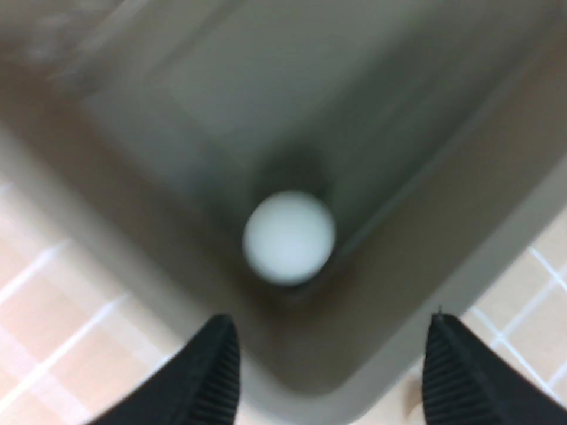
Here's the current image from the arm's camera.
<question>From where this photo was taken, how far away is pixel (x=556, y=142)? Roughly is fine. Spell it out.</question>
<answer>eight inches</answer>
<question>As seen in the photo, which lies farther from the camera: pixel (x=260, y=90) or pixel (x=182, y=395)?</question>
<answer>pixel (x=260, y=90)</answer>
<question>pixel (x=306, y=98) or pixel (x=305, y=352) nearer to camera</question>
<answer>pixel (x=305, y=352)</answer>
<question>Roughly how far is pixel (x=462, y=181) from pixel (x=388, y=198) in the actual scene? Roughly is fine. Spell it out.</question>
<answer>two inches</answer>
